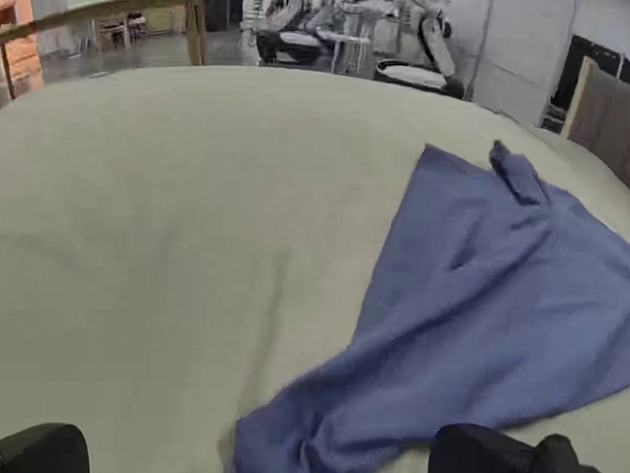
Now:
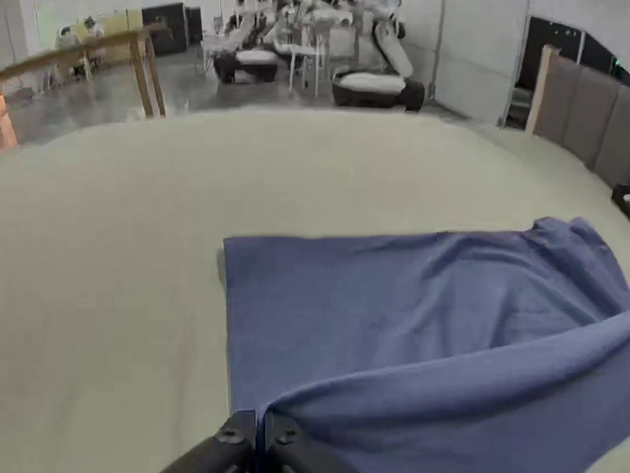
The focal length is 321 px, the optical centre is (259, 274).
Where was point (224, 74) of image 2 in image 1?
[266, 53]
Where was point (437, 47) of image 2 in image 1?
[479, 53]
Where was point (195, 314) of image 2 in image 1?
[317, 180]
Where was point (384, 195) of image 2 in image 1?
[457, 141]
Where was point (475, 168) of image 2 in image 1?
[525, 144]
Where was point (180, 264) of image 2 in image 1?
[289, 147]
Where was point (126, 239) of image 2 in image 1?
[224, 128]
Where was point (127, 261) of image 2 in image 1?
[231, 140]
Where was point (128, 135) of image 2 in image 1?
[198, 69]
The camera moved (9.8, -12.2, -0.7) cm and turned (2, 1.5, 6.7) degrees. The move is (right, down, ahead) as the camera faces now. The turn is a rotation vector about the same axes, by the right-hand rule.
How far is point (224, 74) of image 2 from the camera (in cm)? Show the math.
Same point in image 1: (266, 53)
Lens distortion: too large to triangulate
Estimated depth: about 301.4 cm
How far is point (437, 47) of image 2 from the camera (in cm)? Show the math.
Same point in image 1: (479, 53)
Lens distortion: too large to triangulate
Estimated depth: about 233.9 cm
